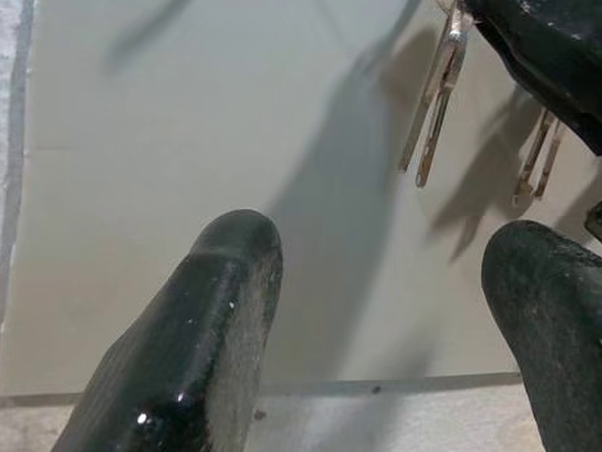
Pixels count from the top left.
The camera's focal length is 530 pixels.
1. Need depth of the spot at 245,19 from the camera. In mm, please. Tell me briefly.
149 millimetres, roughly.
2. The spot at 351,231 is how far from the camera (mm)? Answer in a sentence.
I'd say 189 millimetres.
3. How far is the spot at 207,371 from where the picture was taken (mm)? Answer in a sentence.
Its depth is about 61 millimetres.
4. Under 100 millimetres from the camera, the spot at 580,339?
Yes
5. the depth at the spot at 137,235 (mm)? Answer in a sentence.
I'd estimate 166 millimetres.
